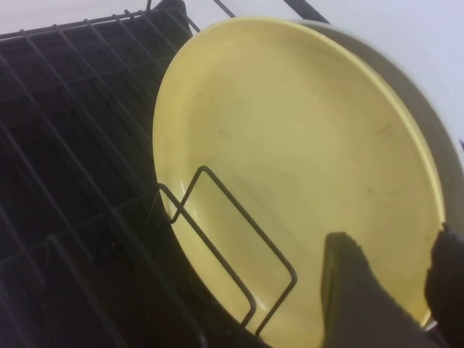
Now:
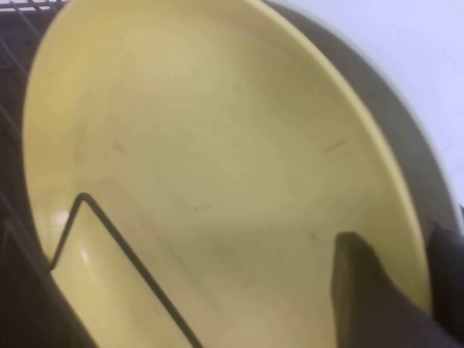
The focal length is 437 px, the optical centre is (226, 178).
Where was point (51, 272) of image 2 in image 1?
[171, 224]
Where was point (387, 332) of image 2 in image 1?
on the gripper
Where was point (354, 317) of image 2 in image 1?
on the gripper
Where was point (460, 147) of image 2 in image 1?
out of view
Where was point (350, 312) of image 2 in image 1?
on the gripper
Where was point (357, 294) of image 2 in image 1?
on the gripper
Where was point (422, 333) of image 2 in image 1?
on the gripper
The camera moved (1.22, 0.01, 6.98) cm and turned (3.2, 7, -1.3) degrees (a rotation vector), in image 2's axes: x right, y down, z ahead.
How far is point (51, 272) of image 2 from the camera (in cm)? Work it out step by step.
Same point in image 1: (171, 224)
Lens distortion: small
With the camera's turn undone = (171, 224) rotated by (-3.2, -7, 1.3) degrees = (114, 248)
Parallax in x = 114 − 51 = 63 px
Pixels from centre = 114 − 226 = -112 px
Depth = (focal length × move right − pixels from centre × move ahead) / parallax = (437 × 1.22 − (-112) × 6.98) / 63 = (533.14 − (-781.76)) / 63 = 1314.9 / 63 = 20.9 cm
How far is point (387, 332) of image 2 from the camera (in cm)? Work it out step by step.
Same point in image 1: it moves with the camera, so can't triangulate
Depth ≈ 6.8 cm
